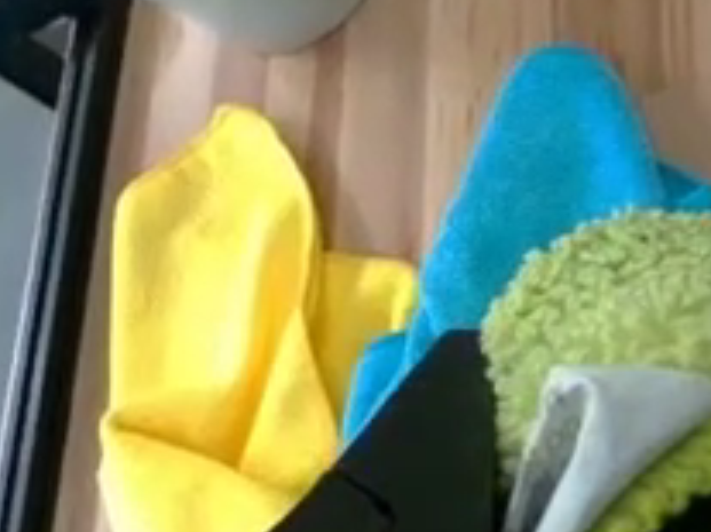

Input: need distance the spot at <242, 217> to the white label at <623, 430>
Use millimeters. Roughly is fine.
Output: 432
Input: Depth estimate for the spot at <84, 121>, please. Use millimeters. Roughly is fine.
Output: 574
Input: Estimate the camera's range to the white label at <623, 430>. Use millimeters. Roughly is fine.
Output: 77
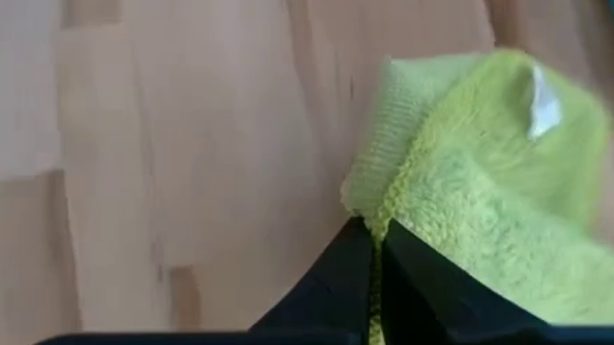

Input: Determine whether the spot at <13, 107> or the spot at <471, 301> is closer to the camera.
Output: spot at <471, 301>
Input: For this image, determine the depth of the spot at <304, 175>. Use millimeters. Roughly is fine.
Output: 213
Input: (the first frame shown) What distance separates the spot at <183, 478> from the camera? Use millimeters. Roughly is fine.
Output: 432
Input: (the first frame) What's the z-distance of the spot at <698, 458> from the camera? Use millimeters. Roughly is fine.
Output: 74
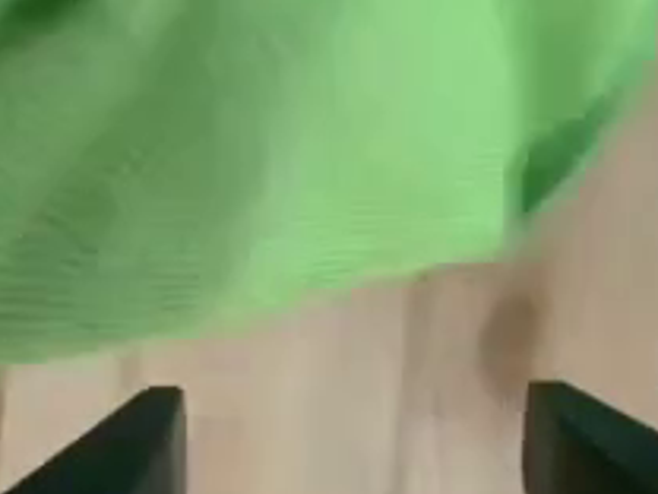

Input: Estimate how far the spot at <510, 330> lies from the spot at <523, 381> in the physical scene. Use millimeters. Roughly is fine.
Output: 15
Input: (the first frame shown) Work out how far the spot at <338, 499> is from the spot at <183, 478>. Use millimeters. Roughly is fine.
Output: 371
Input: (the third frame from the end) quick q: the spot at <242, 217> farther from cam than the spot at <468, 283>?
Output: yes
